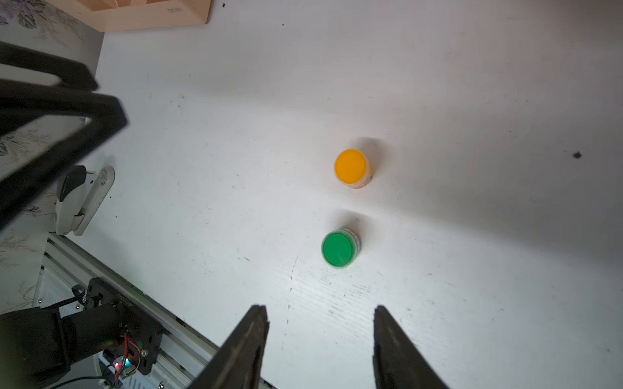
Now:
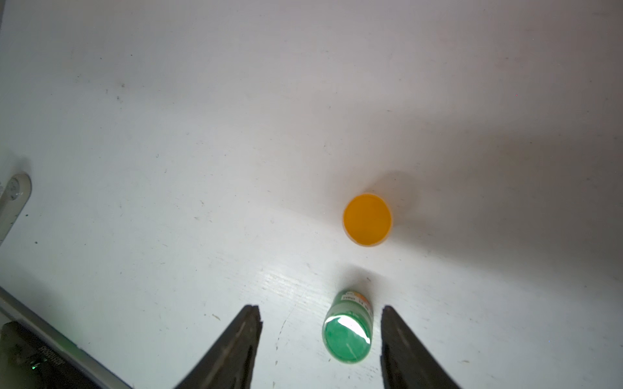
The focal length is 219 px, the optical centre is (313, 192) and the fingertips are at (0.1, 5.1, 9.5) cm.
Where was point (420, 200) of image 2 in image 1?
[391, 159]
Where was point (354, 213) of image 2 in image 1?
[342, 161]
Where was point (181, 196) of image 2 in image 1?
[222, 172]
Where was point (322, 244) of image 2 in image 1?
[323, 196]
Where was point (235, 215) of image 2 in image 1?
[261, 181]
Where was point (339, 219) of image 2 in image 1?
[332, 168]
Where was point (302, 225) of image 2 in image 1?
[309, 183]
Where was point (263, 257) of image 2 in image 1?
[281, 210]
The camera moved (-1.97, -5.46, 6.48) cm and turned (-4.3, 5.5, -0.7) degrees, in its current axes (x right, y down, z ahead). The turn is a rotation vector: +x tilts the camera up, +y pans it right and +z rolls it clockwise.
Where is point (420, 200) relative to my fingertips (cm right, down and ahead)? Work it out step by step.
Same point in image 1: (391, 159)
Lens distortion: small
Corrected for the turn = (391, 159) rotated by (4.3, -5.5, 0.7) degrees = (369, 144)
Parallax in y = 144 − 200 = -56 px
Pixels from centre = 144 − 192 = -48 px
Depth = (focal length × move down − pixels from centre × move ahead) / parallax = (219 × (-5.46) − (-48) × 6.48) / (-56) = (-1195.74 − (-311.04)) / (-56) = -884.7 / (-56) = 15.8 cm
Right of the camera = (x − centre x) × depth / focal length = (420 − 313) × 15.8 / 219 = 7.7 cm
Down from the camera = (y − centre y) × depth / focal length = (200 − 192) × 15.8 / 219 = 0.6 cm
Offset = (right, down, depth) − fingertips = (7.7, 0.6, 15.8) − (0.1, 5.1, 9.5) = (7.6, -4.5, 6.3) cm
Would the fingertips close on that exact spot? no
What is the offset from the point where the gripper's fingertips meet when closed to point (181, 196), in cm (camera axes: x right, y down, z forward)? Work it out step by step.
Same point in image 1: (222, 172)
Lens distortion: small
Corrected for the turn = (222, 172) rotated by (4.3, -5.5, 0.7) degrees = (196, 153)
Parallax in y = 153 − 196 = -43 px
Pixels from centre = 153 − 192 = -39 px
Depth = (focal length × move down − pixels from centre × move ahead) / parallax = (219 × (-5.46) − (-39) × 6.48) / (-43) = (-1195.74 − (-252.72)) / (-43) = -943.02 / (-43) = 21.9 cm
Right of the camera ≈ -13.3 cm
Down from the camera ≈ 0.3 cm
Offset = (right, down, depth) − fingertips = (-13.3, 0.3, 21.9) − (0.1, 5.1, 9.5) = (-13.4, -4.8, 12.4) cm
Would the fingertips close on that exact spot? no
